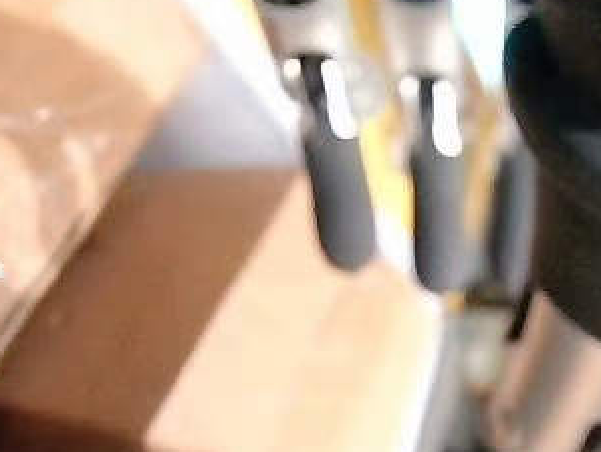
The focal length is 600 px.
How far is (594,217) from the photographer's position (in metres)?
0.07

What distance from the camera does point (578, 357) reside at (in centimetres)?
8.5

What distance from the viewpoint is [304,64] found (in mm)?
120

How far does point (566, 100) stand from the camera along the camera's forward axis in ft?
0.21

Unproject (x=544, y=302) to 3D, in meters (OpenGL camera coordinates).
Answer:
(0.037, -0.012, -0.086)

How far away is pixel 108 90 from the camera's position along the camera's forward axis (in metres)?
0.18

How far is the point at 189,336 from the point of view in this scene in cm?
19.4

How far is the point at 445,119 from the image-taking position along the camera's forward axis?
0.404ft

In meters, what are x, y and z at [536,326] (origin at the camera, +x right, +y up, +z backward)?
(0.038, -0.017, -0.092)

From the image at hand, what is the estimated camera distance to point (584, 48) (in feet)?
0.19

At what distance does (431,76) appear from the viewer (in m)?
0.12
